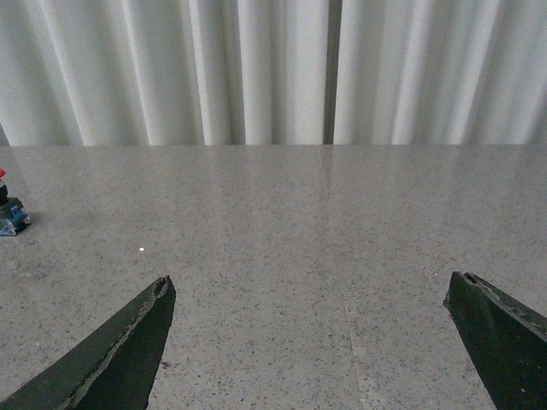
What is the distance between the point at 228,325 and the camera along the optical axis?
28.8 cm

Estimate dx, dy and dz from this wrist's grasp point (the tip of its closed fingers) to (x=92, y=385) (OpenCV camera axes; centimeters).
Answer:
(-4.1, 1.0, -3.8)

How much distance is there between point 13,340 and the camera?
277 millimetres

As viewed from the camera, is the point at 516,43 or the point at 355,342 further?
the point at 516,43

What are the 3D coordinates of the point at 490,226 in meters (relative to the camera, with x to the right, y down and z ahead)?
(0.265, 0.022, 0.413)

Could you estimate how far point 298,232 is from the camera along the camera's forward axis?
1.335 feet

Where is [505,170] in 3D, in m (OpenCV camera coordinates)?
(0.385, -0.064, 0.560)

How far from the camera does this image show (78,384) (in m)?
0.06

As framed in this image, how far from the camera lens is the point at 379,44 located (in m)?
0.62

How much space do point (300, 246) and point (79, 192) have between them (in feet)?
1.16

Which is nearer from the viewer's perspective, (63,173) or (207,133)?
(63,173)

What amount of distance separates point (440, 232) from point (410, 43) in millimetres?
375

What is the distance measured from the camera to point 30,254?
37.7 cm

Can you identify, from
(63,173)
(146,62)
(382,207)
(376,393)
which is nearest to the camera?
(376,393)

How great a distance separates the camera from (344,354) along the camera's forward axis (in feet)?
0.86

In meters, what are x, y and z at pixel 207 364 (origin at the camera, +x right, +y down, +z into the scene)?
(-0.050, 0.117, 0.256)

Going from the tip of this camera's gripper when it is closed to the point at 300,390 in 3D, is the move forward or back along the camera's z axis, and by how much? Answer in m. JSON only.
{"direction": "forward", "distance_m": 0.137}

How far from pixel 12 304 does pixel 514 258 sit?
19.81 inches

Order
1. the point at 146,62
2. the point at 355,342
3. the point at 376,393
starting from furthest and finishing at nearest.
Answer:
1. the point at 146,62
2. the point at 355,342
3. the point at 376,393

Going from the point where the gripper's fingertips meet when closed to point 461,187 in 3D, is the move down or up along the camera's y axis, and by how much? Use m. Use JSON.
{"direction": "up", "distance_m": 0.055}

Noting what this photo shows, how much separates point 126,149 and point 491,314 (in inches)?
27.72

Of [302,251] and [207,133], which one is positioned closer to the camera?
[302,251]

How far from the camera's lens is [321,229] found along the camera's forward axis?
414 mm

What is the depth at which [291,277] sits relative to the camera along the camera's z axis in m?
0.34

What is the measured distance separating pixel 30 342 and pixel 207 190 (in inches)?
11.48

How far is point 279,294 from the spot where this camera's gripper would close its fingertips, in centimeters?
22.6

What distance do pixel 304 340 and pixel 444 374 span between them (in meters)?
0.10
